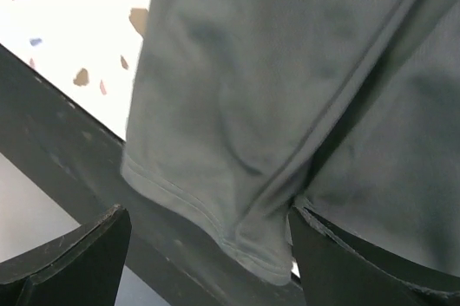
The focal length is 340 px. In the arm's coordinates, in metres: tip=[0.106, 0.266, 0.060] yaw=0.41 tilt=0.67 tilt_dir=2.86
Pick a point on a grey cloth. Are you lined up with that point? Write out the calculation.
Grey cloth: pixel (261, 50)
Spot straight below the gripper: (242, 182)
Error right in the picture ≈ 0.002 m
Error up in the picture ≈ 0.062 m
Picture right, in the arm's axes = (cos(yaw), sin(yaw)) = (cos(0.41), sin(0.41)) = (0.917, 0.399)
Picture up, in the arm's axes = (-sin(yaw), cos(yaw)) = (-0.399, 0.917)
Move = error right · picture right + error up · picture up = 0.002 · (0.917, 0.399) + 0.062 · (-0.399, 0.917) = (-0.023, 0.058) m
Target = tip + move = (0.106, 0.266) + (-0.023, 0.058) = (0.083, 0.324) m
Length of the move = √((-0.023)² + 0.058²) = 0.062 m
Lined up (within 0.02 m)? 0.062 ≥ 0.02, so no
